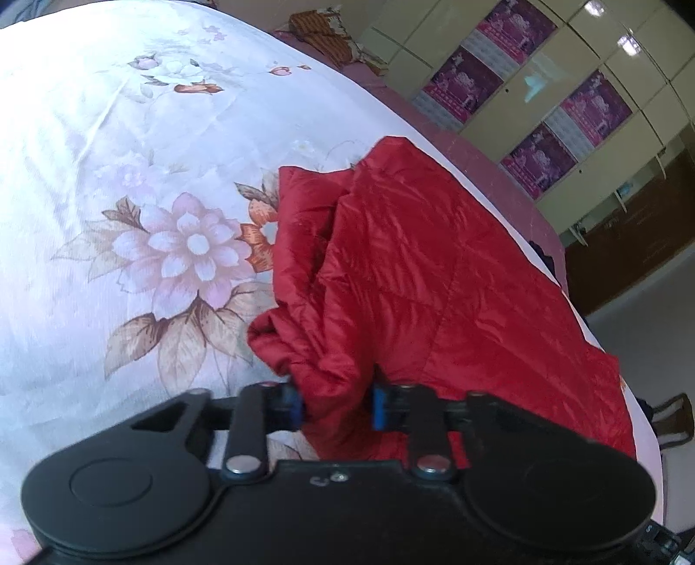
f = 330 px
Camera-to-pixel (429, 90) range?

68.1 inches

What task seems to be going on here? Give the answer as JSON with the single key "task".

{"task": "folding or handling a garment"}

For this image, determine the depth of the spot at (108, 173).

5.9 inches

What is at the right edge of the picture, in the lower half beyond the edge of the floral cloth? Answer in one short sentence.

It is a dark chair or stool, only partly in view.

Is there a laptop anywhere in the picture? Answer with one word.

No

